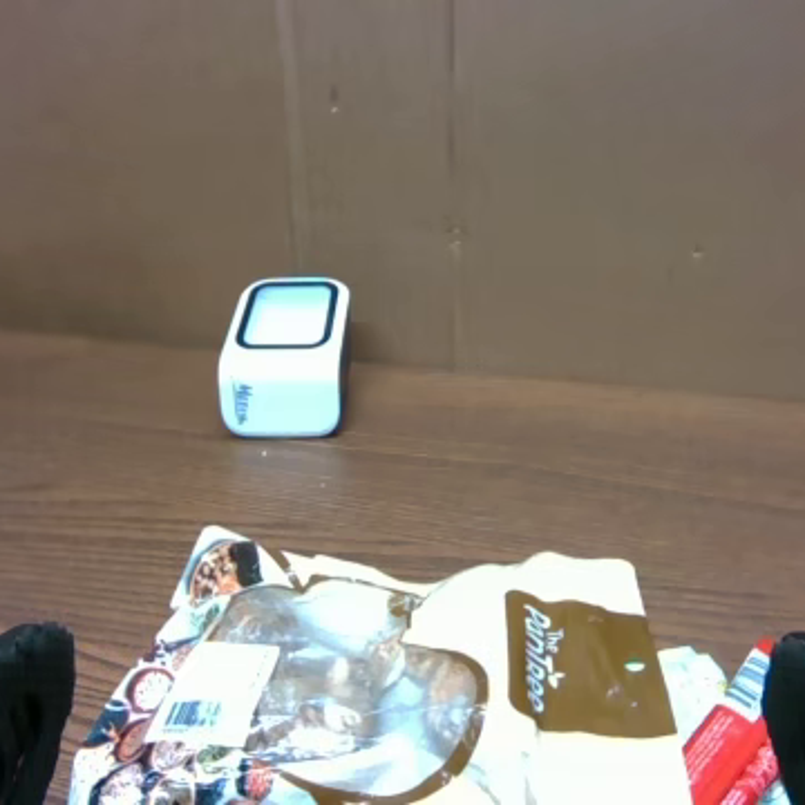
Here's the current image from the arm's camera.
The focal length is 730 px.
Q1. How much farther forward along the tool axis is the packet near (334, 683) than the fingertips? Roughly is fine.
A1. ~15 centimetres

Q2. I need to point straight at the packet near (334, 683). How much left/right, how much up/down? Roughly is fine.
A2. left by 4 centimetres; down by 15 centimetres

